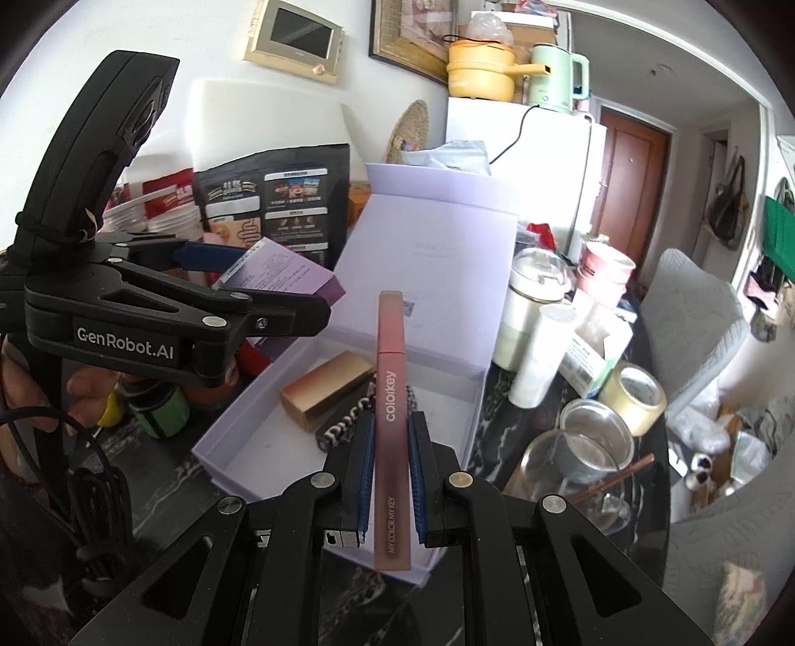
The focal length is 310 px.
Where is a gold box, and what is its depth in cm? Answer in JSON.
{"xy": [326, 393], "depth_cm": 31.0}
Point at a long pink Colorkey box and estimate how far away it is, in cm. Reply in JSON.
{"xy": [390, 398], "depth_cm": 12.5}
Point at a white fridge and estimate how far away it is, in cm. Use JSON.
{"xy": [522, 164], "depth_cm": 74.9}
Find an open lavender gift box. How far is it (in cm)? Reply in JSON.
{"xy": [239, 447], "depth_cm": 28.3}
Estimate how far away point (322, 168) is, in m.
0.35
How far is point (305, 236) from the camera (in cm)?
38.6
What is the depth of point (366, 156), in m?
0.68
